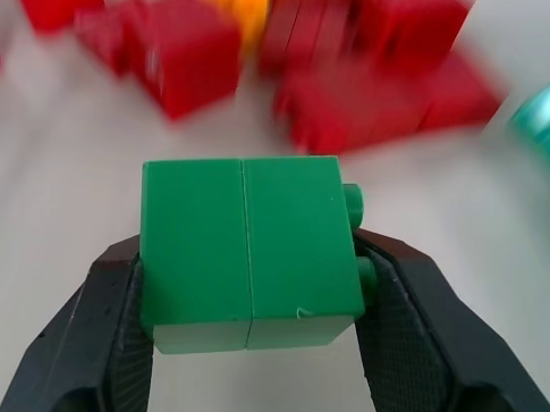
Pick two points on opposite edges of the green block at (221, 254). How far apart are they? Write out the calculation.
Real size ≈ 3.7 cm
Endpoints: (142, 257), (353, 251)
Size in the image = √((353 - 142)² + (257 - 251)²) = 211 px
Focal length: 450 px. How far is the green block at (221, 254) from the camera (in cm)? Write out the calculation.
Depth = focal length × real size / size in the image = 450 × 3.7 / 211 = 7.9 cm
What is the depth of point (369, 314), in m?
0.08
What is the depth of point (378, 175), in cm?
15.1
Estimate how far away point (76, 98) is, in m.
0.17
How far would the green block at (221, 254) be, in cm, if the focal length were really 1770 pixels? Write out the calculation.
Depth = focal length × real size / size in the image = 1770 × 3.7 / 211 = 31.0 cm
